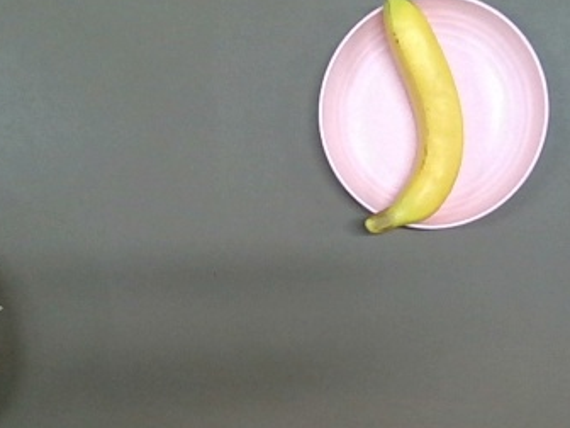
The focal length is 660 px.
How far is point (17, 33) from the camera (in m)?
0.59
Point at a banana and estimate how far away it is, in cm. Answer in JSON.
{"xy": [414, 46], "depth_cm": 52.5}
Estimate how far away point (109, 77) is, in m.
0.59
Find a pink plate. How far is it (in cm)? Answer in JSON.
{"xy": [365, 114], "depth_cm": 58.2}
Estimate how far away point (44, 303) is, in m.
0.64
